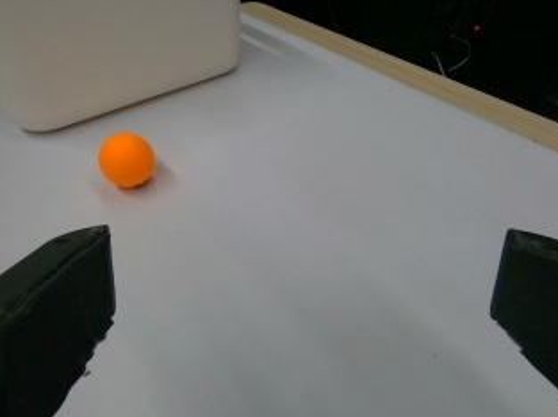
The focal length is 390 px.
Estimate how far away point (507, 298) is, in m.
0.081
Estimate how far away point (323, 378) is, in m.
0.190
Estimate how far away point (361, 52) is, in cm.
50.2
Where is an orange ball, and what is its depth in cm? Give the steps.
Position in the image: (125, 154)
Edges: (98, 159), (154, 159)
Span in the image = 154 - 98 = 56 px
True span ≈ 3.8 cm
Distance = focal length · true span / span in the image = 390 · 3.8 / 56 = 26.5 cm
